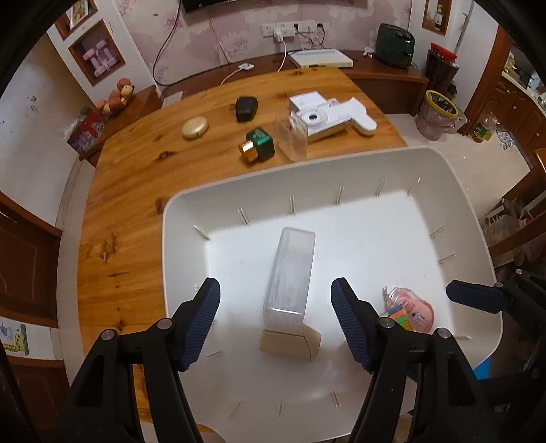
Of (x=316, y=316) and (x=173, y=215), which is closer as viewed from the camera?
(x=173, y=215)

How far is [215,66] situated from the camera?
0.967 metres

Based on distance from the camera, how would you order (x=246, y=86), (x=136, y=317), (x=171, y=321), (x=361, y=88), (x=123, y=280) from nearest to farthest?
1. (x=171, y=321)
2. (x=136, y=317)
3. (x=123, y=280)
4. (x=246, y=86)
5. (x=361, y=88)

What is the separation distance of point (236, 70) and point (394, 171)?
1130 millimetres

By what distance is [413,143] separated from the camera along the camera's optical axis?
1014mm

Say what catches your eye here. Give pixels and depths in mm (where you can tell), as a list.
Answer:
- wooden table (136, 177): 310 mm
- clear case (293, 139)
- black charger (246, 108): 306 mm
- gold compact (194, 127): 315 mm
- clear plastic box (290, 269)
- white bin (190, 217): 208 mm

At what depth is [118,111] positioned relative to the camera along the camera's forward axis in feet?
2.479

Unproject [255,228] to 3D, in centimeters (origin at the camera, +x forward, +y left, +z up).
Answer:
(24.5, 2.1, 0.0)

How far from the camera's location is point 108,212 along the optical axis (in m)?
0.291

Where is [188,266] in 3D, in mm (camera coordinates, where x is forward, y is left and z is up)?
(192, 83, -37)

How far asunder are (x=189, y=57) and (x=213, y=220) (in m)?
1.251

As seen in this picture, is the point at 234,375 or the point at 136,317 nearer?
the point at 234,375

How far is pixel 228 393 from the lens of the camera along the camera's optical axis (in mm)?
172

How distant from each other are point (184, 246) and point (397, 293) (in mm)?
224

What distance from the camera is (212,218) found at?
0.735 feet

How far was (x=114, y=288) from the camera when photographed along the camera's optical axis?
237mm

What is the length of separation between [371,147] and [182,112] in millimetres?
375

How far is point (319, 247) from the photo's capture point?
0.228 meters
